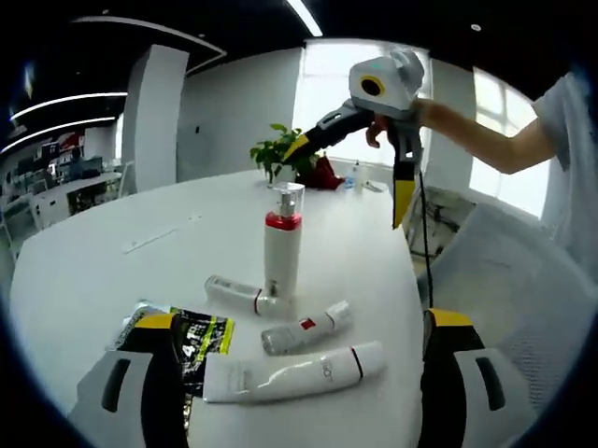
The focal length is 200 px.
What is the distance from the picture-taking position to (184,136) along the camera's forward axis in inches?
112.74

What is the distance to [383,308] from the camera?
0.27 metres

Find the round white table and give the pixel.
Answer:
(103, 272)

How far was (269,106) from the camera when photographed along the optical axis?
2388mm

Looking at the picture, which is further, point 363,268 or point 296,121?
point 296,121

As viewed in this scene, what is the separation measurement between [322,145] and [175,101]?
315.9 cm

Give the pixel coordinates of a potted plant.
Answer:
(279, 154)

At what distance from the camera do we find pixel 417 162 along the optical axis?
17.9 centimetres

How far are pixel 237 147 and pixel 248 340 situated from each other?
2944 mm

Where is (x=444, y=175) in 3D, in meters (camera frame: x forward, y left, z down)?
(1.918, -1.757, -0.601)

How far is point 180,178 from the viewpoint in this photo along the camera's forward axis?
311.7 centimetres

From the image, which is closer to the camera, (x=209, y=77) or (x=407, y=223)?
(x=407, y=223)

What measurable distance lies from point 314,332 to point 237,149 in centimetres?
295.9

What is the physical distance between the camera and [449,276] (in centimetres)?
26.5

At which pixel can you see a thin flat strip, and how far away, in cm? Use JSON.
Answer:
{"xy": [153, 237], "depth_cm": 38.6}

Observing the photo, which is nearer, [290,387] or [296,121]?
[290,387]

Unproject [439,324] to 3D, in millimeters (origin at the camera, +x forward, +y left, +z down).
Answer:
(68, -66, 48)

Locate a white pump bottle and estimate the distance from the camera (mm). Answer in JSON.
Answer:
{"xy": [281, 253], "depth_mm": 237}

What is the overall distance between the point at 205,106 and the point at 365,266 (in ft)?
11.57

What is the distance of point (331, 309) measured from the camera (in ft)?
0.76

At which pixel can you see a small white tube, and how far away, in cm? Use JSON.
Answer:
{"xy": [239, 293], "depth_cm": 24.2}

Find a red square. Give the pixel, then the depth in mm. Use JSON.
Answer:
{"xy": [306, 324], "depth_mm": 204}

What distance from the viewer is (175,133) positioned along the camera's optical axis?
7.549ft
